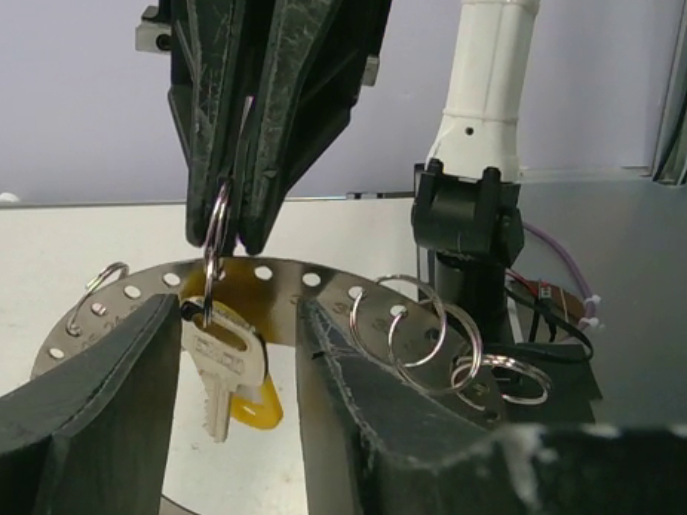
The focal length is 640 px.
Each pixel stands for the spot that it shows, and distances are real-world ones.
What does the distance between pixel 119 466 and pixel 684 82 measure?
820mm

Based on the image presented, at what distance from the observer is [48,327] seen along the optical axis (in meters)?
0.645

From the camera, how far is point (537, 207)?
795 mm

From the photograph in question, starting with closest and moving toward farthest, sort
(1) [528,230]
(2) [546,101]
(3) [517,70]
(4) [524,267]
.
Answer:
(3) [517,70], (4) [524,267], (1) [528,230], (2) [546,101]

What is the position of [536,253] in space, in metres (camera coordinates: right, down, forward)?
(0.202, -0.006, 0.716)

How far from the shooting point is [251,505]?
46.4 centimetres

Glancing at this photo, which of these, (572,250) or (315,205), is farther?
(315,205)

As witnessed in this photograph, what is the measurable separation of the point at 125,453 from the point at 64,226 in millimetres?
817

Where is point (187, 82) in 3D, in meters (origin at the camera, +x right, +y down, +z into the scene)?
(-0.050, -0.056, 0.199)

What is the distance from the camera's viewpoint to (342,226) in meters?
0.786

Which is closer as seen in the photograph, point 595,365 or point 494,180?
point 494,180

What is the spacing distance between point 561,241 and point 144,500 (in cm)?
68.3

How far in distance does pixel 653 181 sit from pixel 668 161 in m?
0.030

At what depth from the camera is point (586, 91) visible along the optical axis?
0.810 metres

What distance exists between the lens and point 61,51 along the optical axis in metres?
0.823

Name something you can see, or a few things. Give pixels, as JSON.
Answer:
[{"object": "keyring", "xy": [215, 226]}, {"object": "keys", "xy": [221, 368]}]

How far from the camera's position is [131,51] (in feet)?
2.680

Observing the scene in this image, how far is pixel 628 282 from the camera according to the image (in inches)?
26.02
